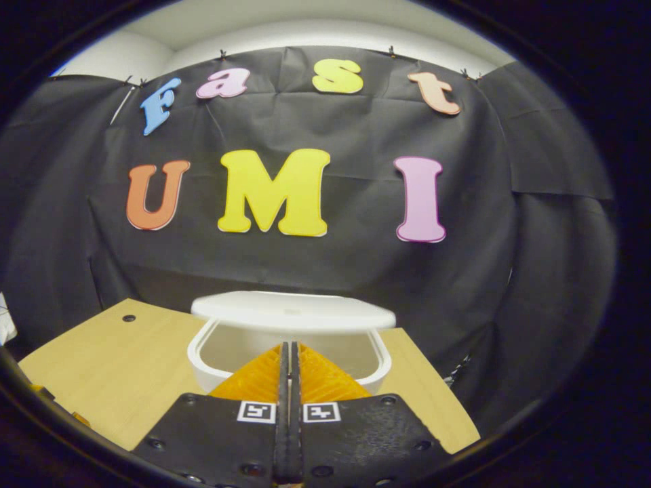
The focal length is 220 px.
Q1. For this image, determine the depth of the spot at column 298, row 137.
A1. 62.3 centimetres

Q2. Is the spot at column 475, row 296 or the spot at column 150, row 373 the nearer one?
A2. The spot at column 150, row 373

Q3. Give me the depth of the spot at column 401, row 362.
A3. 52.9 centimetres

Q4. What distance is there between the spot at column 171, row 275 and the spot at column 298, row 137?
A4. 70.2 centimetres

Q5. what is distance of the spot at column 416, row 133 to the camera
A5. 60.6 centimetres

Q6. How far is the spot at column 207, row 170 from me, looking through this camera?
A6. 61.6 centimetres

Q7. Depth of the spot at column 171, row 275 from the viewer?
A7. 62.8 centimetres

